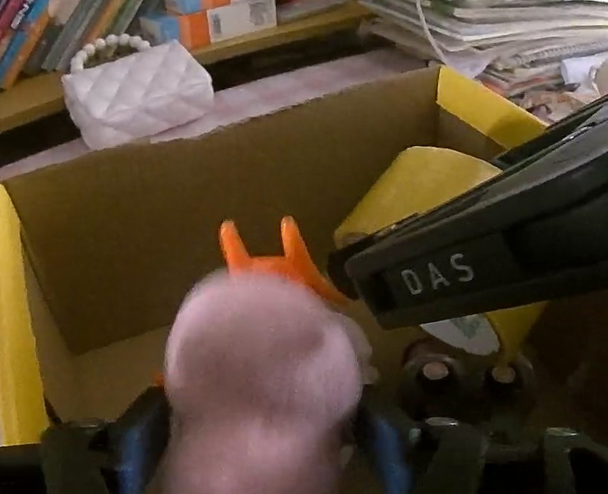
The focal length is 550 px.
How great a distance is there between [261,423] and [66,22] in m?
0.540

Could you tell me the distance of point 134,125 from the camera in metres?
0.448

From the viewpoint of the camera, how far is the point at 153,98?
448mm

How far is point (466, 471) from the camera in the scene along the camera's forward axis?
0.267ft

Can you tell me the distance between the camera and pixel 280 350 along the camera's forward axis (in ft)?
0.396

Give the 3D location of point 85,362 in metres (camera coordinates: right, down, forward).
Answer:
(-0.118, 0.063, 0.277)

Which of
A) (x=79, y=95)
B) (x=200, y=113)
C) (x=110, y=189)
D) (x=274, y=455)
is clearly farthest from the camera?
(x=200, y=113)

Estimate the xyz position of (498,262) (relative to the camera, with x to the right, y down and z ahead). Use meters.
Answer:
(0.035, 0.003, 0.094)

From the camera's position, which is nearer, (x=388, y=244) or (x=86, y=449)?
(x=86, y=449)

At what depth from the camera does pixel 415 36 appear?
55.0 centimetres

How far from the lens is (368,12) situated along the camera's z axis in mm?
629

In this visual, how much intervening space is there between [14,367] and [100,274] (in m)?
0.124

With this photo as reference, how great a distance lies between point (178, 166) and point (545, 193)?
191 millimetres

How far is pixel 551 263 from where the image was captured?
87mm

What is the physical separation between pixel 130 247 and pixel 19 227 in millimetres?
58

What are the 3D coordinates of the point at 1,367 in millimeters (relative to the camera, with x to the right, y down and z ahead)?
(-83, 33, 133)

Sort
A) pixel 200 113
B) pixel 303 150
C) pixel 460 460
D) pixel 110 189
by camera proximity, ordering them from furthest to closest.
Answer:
1. pixel 200 113
2. pixel 303 150
3. pixel 110 189
4. pixel 460 460

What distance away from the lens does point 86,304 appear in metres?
0.263

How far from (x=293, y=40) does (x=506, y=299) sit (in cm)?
56.5

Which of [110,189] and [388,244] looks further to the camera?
[110,189]

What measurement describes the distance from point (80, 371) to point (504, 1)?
488 millimetres

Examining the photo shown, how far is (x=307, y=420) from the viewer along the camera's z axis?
11.7cm
